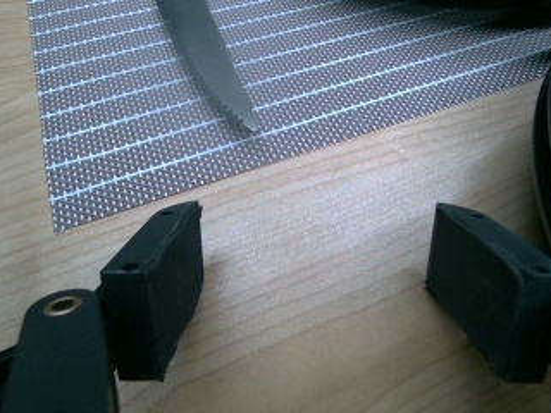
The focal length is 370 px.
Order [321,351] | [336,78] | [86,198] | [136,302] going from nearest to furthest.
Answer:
[136,302] < [321,351] < [86,198] < [336,78]

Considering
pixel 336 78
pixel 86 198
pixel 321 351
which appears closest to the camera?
pixel 321 351

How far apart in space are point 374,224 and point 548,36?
12.7cm

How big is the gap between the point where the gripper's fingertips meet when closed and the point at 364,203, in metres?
0.018

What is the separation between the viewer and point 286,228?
113 millimetres

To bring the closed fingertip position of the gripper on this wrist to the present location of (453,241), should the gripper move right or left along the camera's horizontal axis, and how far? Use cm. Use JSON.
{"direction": "right", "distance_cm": 2.7}

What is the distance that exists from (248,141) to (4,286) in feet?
0.274

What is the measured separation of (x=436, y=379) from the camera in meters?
0.091

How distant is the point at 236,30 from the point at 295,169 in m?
0.078

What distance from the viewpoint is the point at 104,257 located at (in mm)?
108

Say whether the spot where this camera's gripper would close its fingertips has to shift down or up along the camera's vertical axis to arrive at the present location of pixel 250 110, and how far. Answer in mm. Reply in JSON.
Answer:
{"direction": "up", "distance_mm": 40}

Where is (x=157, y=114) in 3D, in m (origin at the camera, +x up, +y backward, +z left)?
(0.033, -0.136, 0.043)

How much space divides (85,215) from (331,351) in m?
0.083

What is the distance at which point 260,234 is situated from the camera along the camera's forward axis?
0.366ft

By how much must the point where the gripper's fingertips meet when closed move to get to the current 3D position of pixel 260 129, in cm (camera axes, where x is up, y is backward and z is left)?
(3.4, -2.0, 1.7)

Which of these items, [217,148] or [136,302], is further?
[217,148]

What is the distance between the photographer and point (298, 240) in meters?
0.111

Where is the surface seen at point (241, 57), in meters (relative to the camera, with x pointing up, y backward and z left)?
(0.061, -0.152, 0.014)

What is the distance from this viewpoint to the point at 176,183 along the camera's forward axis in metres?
0.121

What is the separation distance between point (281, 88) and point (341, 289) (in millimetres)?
80

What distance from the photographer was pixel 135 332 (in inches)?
2.62

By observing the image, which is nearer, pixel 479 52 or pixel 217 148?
pixel 217 148

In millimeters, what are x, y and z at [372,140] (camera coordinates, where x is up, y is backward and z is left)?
(23, -130, -34)

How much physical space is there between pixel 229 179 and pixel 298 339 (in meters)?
0.054

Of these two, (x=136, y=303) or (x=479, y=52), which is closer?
(x=136, y=303)

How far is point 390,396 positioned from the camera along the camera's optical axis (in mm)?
89

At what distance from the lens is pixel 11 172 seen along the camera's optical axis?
123 millimetres
